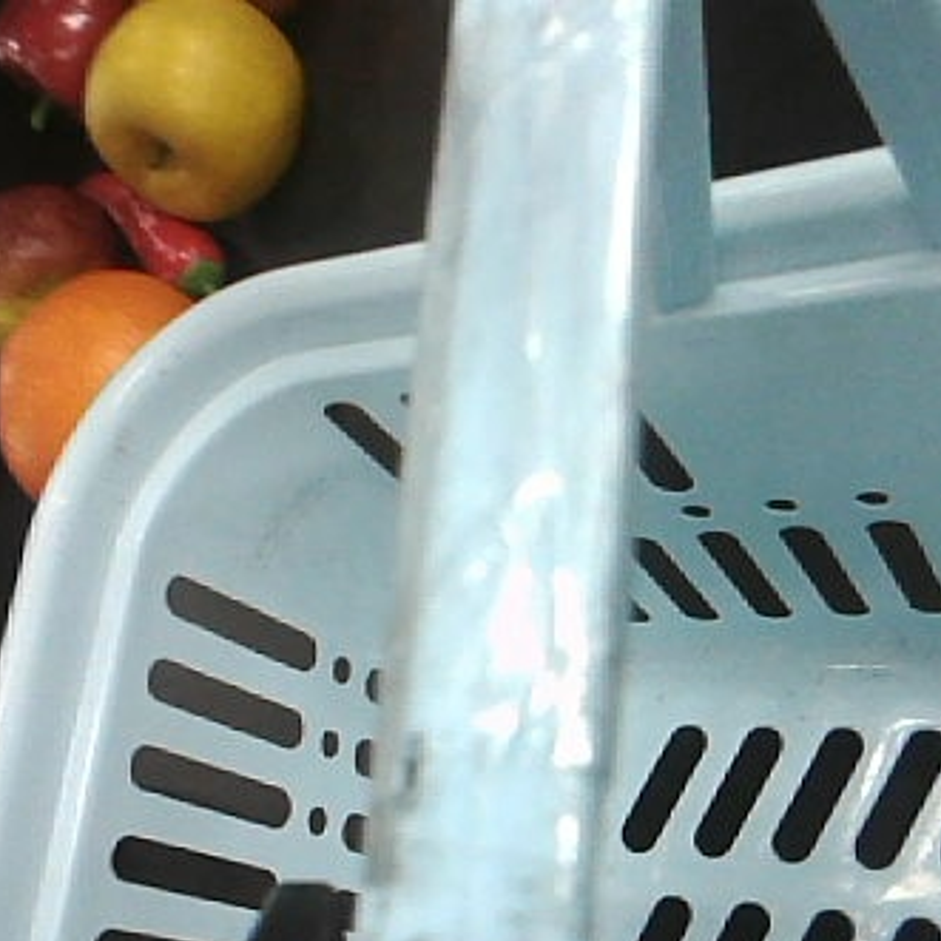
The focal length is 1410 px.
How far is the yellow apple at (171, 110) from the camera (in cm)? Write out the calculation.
True size ~ 7.8 cm
Edge pixels: (86, 110), (302, 110)
Size in pixels = 302 - 86 = 216 px
Distance = focal length * true size / size in pixels = 1410 * 7.8 / 216 = 50.9 cm
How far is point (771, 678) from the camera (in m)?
0.319
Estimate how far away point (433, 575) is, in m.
0.081
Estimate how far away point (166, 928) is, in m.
0.253
